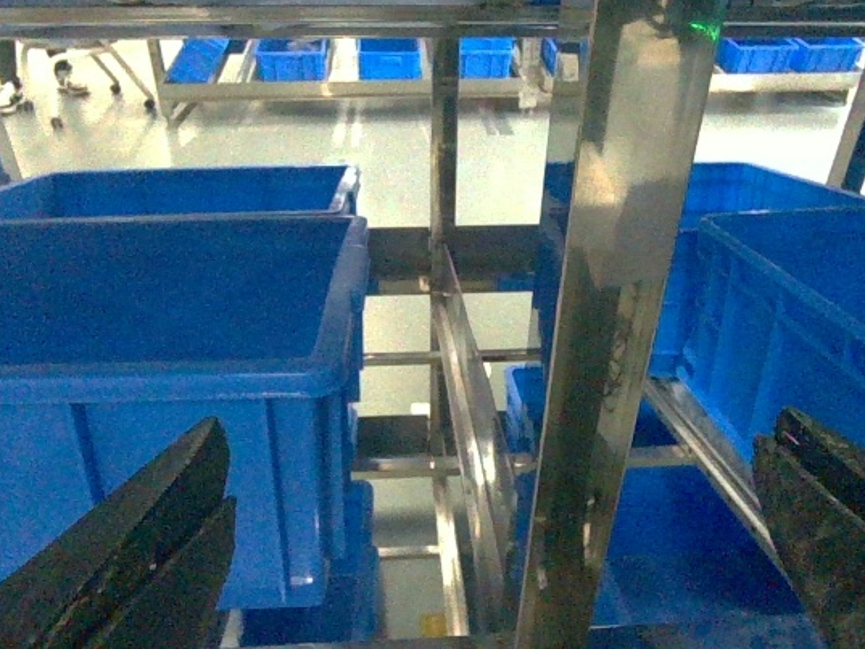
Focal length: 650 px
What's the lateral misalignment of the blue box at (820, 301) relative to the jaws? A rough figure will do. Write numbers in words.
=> twenty-four centimetres to the right
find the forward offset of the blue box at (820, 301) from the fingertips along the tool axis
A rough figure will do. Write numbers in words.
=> twenty-nine centimetres
